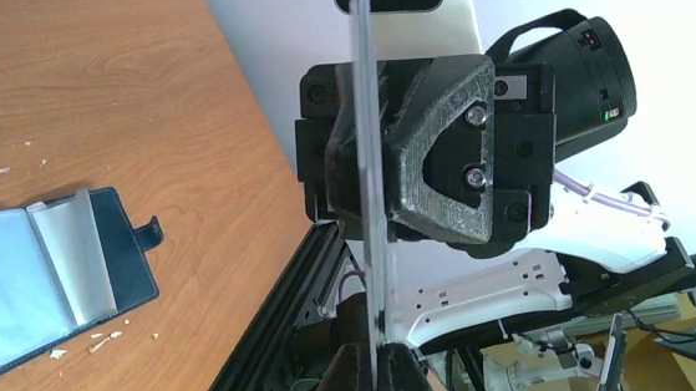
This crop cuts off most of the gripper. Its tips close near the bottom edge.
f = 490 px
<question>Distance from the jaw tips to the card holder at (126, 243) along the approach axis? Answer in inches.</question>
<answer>11.0 in</answer>
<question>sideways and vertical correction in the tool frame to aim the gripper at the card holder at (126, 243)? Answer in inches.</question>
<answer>8.1 in left, 5.3 in down</answer>
